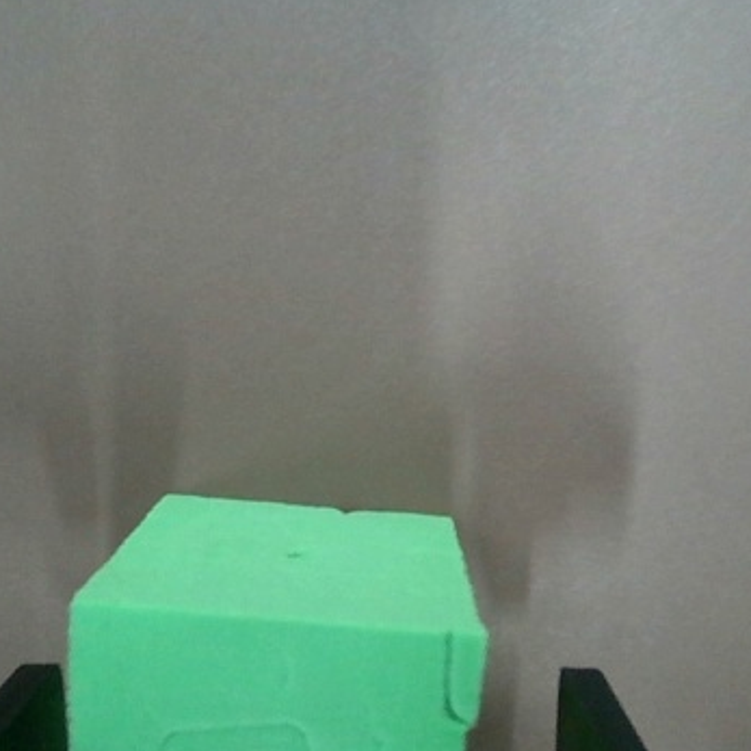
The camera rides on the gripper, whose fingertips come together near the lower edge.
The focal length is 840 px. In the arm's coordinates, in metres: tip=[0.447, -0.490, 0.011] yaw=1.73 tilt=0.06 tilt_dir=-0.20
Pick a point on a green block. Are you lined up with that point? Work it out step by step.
Green block: at (269, 715)
Spot straight below the gripper: (311, 715)
Gap right in the image ~ -0.002 m
Gap up in the image ~ 0.023 m
Image right, in the arm's axes = (cos(yaw), sin(yaw)) = (cos(1.73), sin(1.73)) = (-0.159, 0.987)
Image up, in the arm's axes = (-sin(yaw), cos(yaw)) = (-0.987, -0.159)
Move = gap right * image right + gap up * image up = -0.002 * (-0.159, 0.987) + 0.023 * (-0.987, -0.159) = (-0.022, -0.006) m
New position = tip + move = (0.447, -0.490) + (-0.022, -0.006) = (0.425, -0.496) m
Length of the move = sqrt((-0.022)**2 + (-0.006)**2) = 0.023 m
Lined up (within 0.02 m)? 0.023 >= 0.02, so no
